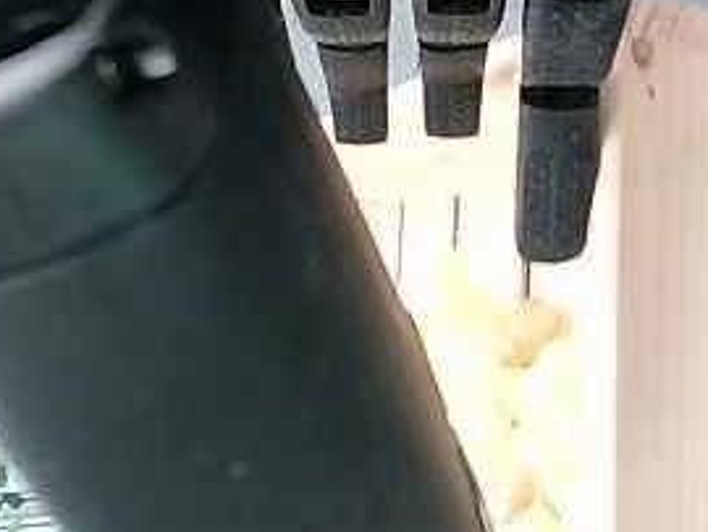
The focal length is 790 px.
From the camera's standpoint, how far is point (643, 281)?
0.14 metres

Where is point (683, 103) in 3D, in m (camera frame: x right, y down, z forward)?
(0.065, -0.032, 0.151)

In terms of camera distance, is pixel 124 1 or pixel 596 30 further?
pixel 596 30

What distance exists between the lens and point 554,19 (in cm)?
11.6

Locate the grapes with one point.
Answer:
(504, 376)

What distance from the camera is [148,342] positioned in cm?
6.7

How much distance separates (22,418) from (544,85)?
3.97 inches

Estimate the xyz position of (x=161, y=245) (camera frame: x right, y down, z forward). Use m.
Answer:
(-0.015, -0.002, 0.064)

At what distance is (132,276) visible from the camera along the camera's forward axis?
6.4 centimetres

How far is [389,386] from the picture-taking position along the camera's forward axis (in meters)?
0.08

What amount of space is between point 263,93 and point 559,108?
0.287 ft

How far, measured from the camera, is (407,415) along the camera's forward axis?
81mm

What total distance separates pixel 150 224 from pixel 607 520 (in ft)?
0.39

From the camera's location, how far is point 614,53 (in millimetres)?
130

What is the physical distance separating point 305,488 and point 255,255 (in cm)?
2.5

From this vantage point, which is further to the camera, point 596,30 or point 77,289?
point 596,30

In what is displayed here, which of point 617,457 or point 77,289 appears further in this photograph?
point 617,457

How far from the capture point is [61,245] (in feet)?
0.20
